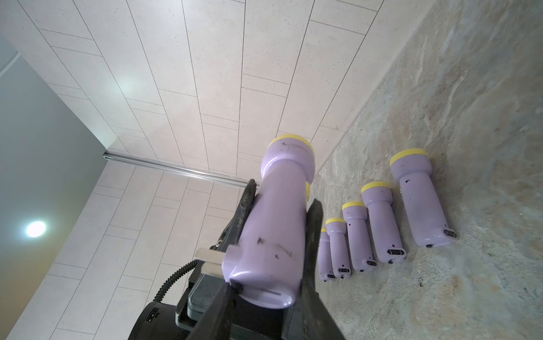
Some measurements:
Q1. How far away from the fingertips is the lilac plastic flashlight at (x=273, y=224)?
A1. Roughly 33 millimetres.

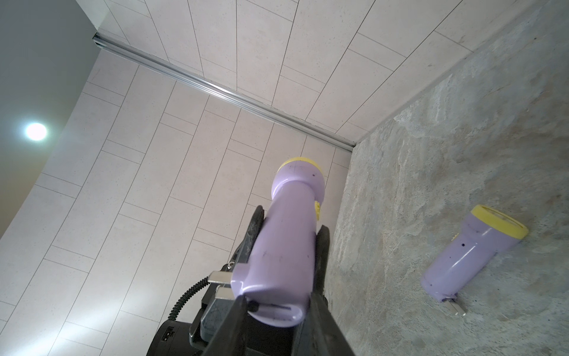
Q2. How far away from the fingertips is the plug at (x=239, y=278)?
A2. Roughly 23 millimetres.

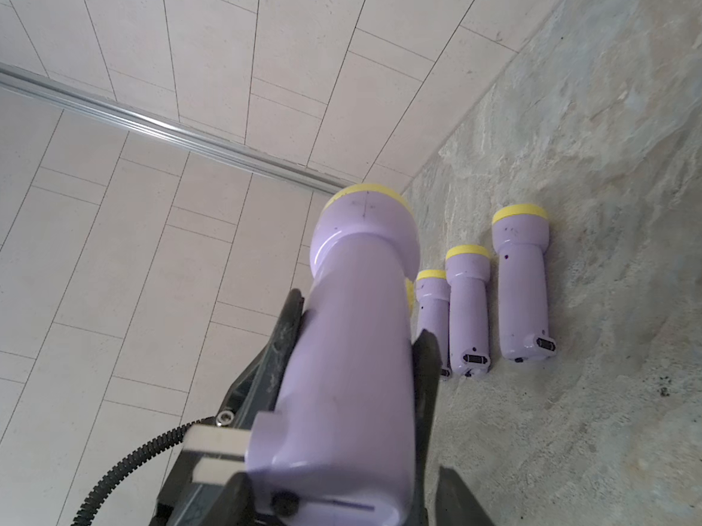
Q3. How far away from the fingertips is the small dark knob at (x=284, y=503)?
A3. Roughly 13 millimetres.

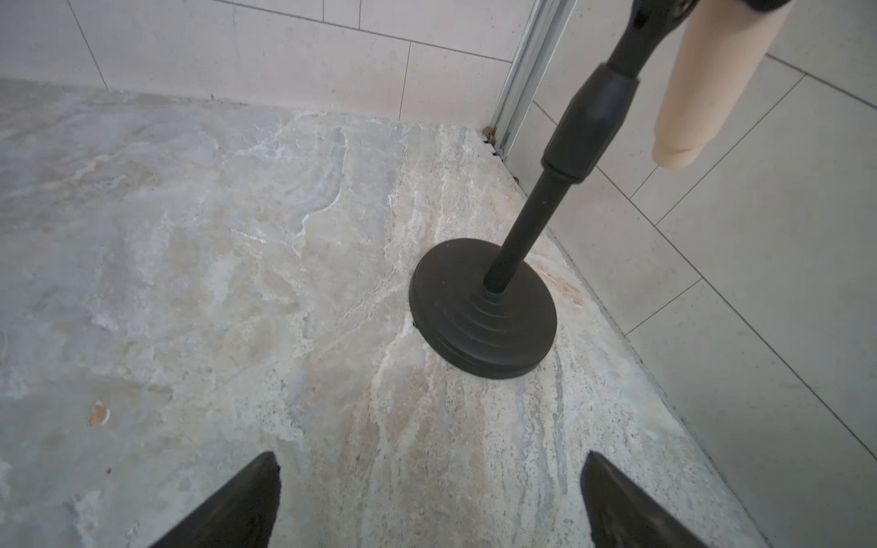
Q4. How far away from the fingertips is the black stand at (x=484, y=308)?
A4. Roughly 145 millimetres.

